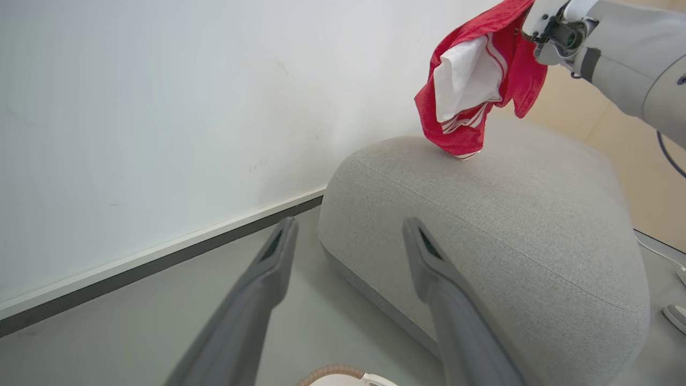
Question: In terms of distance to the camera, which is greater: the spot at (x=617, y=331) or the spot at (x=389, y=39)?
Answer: The spot at (x=389, y=39) is deeper.

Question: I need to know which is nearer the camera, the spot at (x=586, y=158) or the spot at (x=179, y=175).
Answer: The spot at (x=179, y=175), by the look of it.

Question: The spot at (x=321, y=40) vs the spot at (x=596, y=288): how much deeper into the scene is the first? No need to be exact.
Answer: Roughly 27 centimetres farther from the camera.

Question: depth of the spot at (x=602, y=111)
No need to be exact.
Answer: The depth is 113 centimetres.

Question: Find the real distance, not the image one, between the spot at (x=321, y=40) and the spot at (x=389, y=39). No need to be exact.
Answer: I get 26 centimetres.

